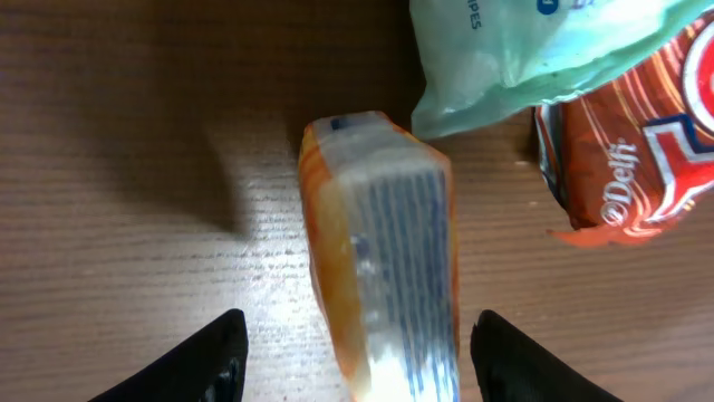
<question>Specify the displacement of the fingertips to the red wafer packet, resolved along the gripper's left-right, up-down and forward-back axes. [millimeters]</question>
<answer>Right 76 mm, up 44 mm, forward 28 mm.</answer>
